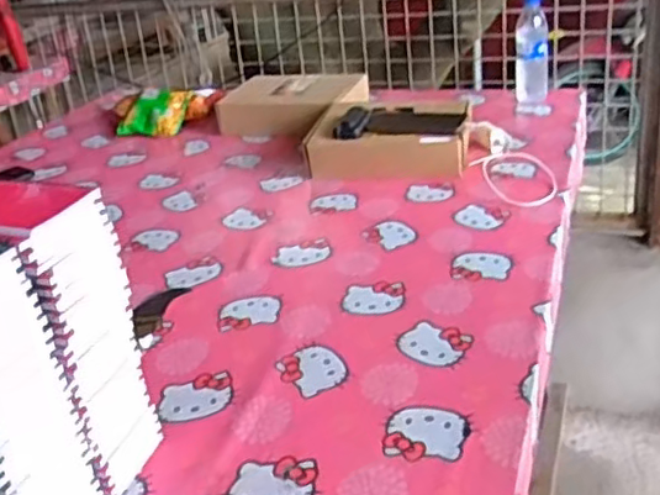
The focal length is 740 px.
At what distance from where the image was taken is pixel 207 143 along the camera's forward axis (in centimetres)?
159.5

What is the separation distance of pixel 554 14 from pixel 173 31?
1003 millimetres

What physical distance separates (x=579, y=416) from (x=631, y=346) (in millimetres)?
248

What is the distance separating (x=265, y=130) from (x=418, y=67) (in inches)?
17.98

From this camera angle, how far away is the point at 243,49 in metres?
1.984

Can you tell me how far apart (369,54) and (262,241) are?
0.907 metres

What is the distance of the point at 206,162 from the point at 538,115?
68.4cm

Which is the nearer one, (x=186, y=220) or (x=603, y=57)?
(x=186, y=220)

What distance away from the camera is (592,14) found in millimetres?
1621

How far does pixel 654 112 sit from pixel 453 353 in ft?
3.589

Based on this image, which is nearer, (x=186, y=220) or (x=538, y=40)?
(x=186, y=220)

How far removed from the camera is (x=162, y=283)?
1.062m

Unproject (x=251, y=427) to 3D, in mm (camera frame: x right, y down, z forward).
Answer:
(-80, 183, 766)

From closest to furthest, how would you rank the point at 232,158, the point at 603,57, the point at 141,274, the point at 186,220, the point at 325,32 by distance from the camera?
1. the point at 141,274
2. the point at 186,220
3. the point at 232,158
4. the point at 603,57
5. the point at 325,32

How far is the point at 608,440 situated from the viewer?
76.39 inches

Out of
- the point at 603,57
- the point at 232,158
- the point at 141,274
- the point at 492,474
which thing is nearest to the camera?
the point at 492,474

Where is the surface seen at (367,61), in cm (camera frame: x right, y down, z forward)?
(9.2, -46.4, 182.6)

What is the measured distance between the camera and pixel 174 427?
781 mm

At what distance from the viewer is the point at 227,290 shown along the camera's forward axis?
1018 mm

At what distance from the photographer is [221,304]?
0.990m

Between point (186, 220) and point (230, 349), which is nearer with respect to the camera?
point (230, 349)

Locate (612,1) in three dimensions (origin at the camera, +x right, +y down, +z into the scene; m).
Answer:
(0.617, -0.536, 1.581)

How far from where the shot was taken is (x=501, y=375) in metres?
0.795
